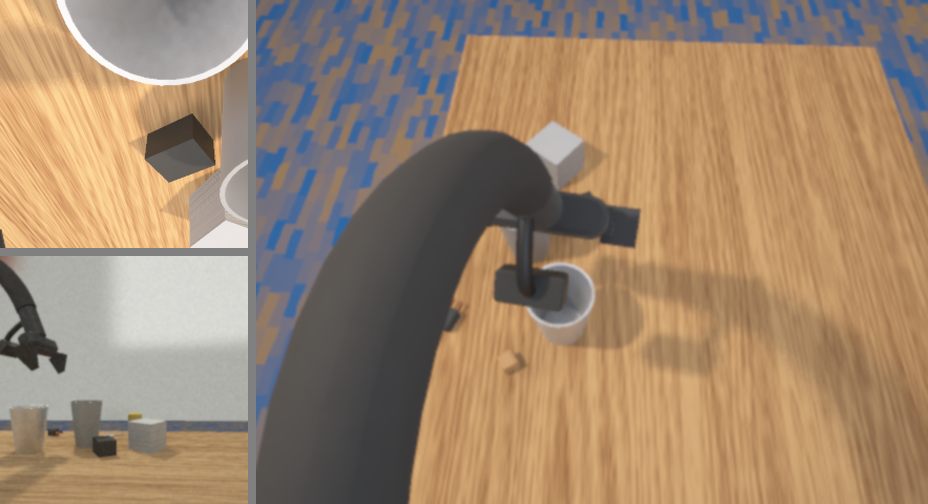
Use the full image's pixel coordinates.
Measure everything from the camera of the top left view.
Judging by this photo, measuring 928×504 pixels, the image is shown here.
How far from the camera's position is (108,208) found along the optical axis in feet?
1.326

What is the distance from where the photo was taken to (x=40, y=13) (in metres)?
0.241

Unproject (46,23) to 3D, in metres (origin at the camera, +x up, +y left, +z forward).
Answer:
(0.072, 0.055, 0.246)

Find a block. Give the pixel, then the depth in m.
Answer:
(180, 148), 0.270 m

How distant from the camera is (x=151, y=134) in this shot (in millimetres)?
303

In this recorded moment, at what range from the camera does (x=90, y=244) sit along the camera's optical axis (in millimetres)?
473

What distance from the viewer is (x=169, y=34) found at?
168 millimetres

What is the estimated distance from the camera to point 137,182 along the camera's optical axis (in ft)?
1.185

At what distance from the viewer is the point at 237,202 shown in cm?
20.2

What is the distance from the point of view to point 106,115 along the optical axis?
0.299 metres

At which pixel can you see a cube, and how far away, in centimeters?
(222,226), 28.9 centimeters
